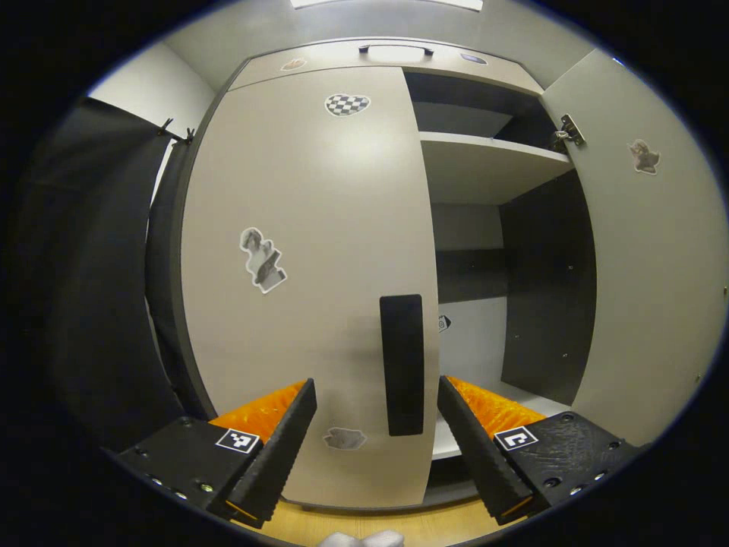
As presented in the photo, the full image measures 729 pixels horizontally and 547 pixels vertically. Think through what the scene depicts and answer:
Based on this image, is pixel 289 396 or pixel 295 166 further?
pixel 295 166

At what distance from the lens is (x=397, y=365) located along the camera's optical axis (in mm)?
173

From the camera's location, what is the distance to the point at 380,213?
200mm

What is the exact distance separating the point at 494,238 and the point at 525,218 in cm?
10.6

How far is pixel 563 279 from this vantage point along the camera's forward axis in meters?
0.28

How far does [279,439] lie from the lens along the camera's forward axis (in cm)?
7.5

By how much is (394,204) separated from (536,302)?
1.153ft

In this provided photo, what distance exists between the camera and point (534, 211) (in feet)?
1.13

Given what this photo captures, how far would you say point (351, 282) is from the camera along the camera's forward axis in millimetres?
199

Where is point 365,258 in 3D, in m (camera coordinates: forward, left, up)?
(0.199, -0.001, 0.014)

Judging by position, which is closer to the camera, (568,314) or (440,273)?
(568,314)

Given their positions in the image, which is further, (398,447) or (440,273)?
(440,273)

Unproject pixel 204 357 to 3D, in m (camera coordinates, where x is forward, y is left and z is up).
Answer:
(0.200, 0.169, -0.097)

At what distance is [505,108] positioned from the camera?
276 mm

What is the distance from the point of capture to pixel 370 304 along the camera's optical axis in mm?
198

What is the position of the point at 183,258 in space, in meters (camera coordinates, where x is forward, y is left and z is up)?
(0.198, 0.186, 0.018)

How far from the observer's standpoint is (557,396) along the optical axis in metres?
0.26

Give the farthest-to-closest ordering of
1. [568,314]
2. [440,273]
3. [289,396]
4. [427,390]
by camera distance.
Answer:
[440,273]
[568,314]
[427,390]
[289,396]

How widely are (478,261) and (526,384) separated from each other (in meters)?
0.32

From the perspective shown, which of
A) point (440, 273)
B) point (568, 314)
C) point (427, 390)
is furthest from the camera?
point (440, 273)

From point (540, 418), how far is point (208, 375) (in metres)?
0.28

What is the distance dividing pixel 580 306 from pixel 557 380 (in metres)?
0.15

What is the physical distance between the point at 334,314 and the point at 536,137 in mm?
426
